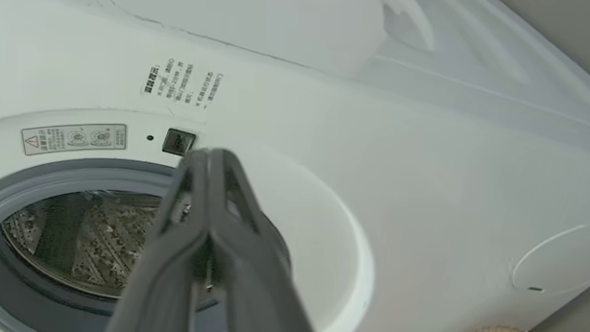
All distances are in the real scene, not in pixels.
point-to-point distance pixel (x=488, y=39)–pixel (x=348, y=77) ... 30.4 centimeters
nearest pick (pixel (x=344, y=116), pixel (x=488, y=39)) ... pixel (x=344, y=116)
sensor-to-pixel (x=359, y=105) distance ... 33.3 centimeters
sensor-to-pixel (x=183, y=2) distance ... 30.3 centimeters
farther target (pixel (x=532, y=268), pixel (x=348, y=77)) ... pixel (x=532, y=268)
